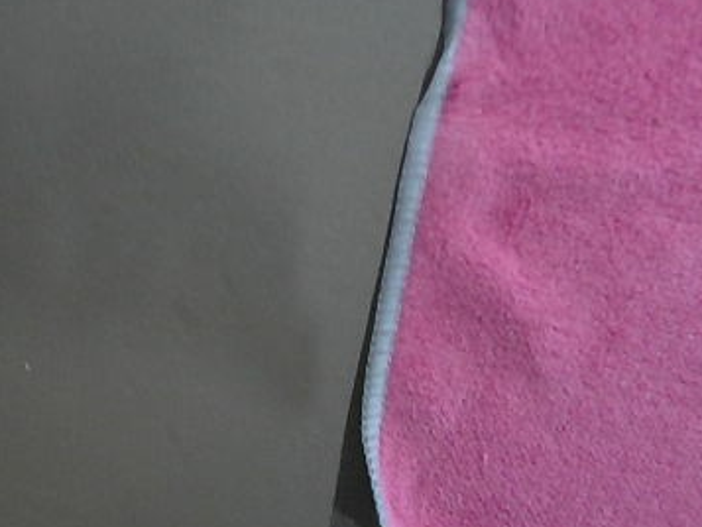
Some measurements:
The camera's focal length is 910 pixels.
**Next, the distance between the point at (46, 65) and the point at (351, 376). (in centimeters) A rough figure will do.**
About 11 cm

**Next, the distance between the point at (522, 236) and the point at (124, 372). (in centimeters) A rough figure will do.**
About 11 cm

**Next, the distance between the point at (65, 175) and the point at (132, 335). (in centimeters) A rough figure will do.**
About 4 cm

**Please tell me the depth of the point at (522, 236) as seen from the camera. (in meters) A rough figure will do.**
About 0.24 m

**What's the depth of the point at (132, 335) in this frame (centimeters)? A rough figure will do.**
About 23 cm

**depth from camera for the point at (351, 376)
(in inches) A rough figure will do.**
About 9 in

